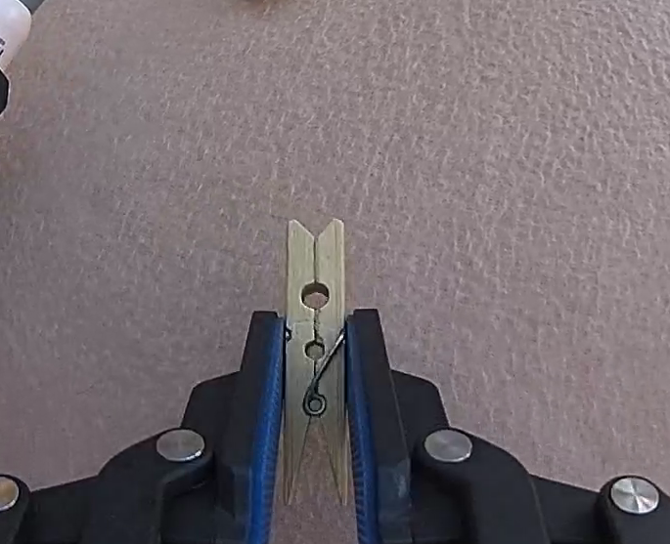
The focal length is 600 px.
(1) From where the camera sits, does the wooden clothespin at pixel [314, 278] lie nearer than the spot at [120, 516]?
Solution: nope
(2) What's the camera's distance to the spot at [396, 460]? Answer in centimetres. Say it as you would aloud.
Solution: eight centimetres
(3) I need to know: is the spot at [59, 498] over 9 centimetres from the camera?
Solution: nope
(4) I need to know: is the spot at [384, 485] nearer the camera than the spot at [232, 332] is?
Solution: yep
